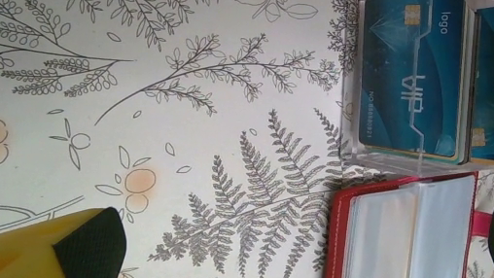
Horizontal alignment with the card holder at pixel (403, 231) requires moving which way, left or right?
Right.

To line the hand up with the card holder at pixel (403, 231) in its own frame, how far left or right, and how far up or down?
Right by 7 centimeters and down by 13 centimeters.

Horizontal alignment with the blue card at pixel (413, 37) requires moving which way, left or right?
Right.

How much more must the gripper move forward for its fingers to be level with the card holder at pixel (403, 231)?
12 centimeters.

